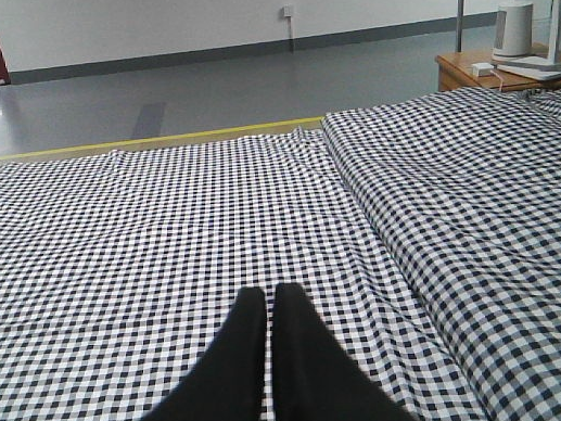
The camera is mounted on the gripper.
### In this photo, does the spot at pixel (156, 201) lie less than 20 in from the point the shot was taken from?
No

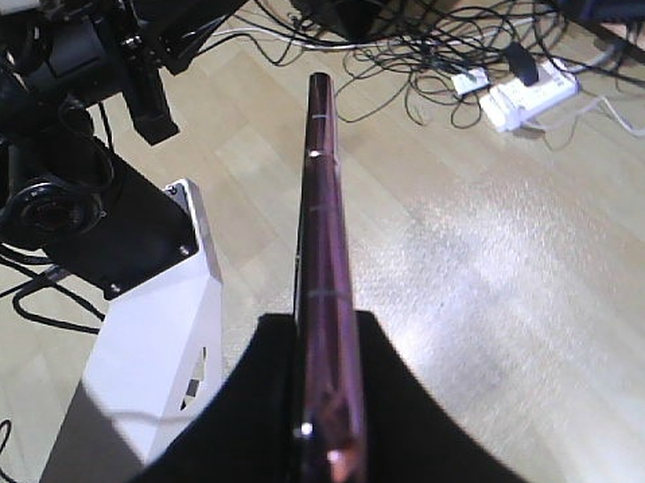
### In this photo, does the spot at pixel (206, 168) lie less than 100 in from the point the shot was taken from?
Yes

